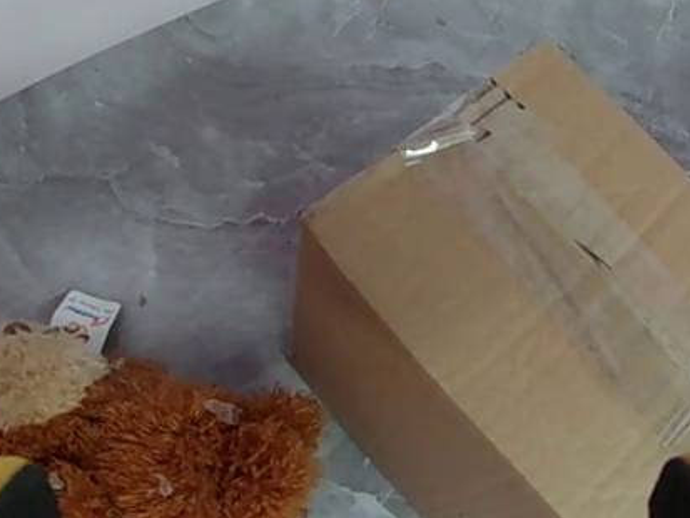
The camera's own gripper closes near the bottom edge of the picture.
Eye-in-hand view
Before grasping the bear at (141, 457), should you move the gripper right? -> no
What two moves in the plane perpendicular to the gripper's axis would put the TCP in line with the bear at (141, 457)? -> left 0.09 meters and down 0.13 meters
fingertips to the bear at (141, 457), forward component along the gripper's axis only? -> 0.11 meters
